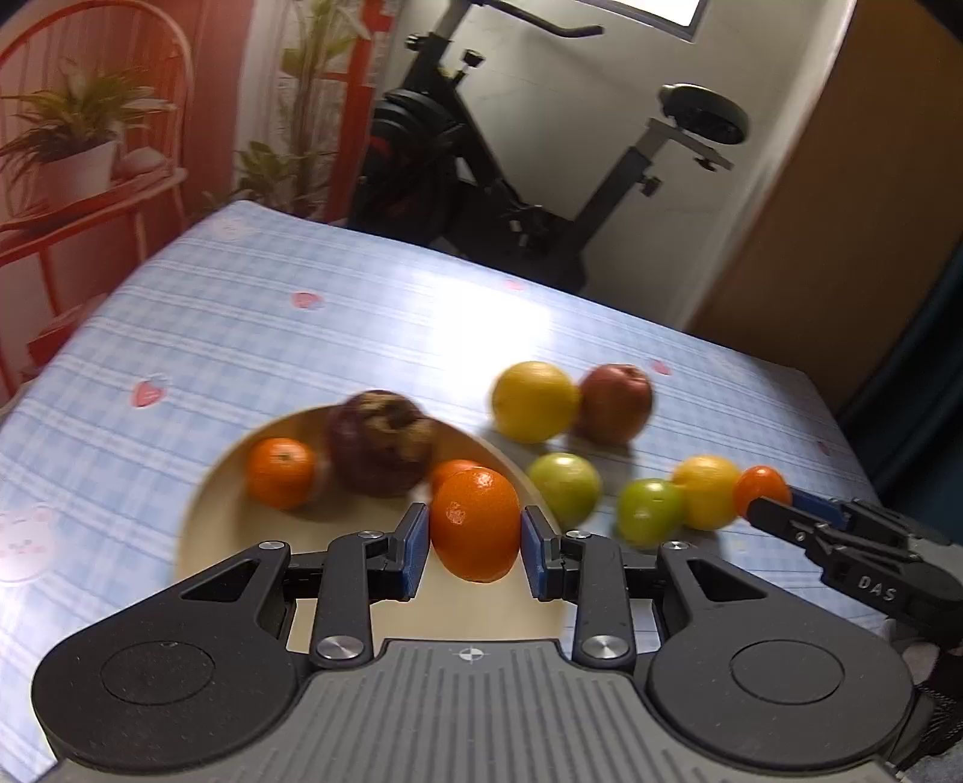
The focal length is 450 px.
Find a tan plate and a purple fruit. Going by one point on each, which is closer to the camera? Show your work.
Tan plate: pixel (210, 517), depth ≈ 19.3 cm
Purple fruit: pixel (378, 442), depth ≈ 21.5 cm
Depths: 19.3 < 21.5
Answer: tan plate
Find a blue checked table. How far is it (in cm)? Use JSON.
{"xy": [240, 336], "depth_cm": 31.2}
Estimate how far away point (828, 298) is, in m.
0.51
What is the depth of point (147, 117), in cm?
46.5
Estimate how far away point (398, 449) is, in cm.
21.8
